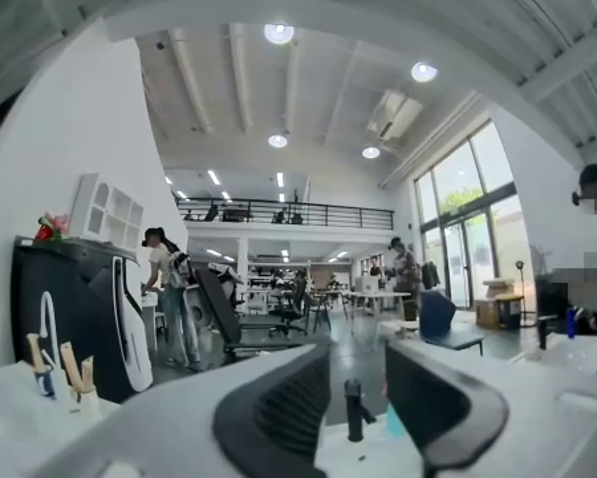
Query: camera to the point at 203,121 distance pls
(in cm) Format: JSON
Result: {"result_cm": 522.8}
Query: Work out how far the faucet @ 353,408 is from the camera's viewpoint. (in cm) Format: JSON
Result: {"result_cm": 39.0}
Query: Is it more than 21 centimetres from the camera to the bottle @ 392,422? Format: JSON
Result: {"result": true}
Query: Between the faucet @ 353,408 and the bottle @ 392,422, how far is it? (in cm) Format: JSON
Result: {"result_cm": 14.5}
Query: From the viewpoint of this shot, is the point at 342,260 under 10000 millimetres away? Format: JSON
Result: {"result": true}
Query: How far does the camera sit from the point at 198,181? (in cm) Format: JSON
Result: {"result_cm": 732.2}
